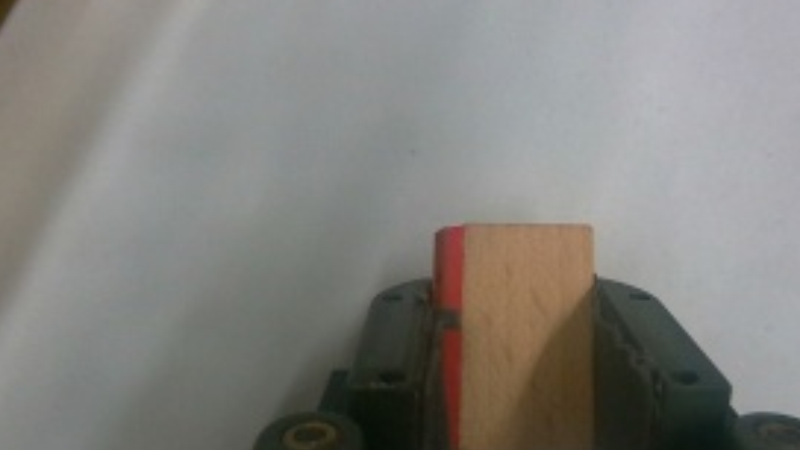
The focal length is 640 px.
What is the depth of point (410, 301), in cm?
9.2
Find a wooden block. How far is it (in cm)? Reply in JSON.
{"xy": [513, 266], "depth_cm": 8.7}
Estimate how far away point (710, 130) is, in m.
0.136
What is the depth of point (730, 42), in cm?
13.9
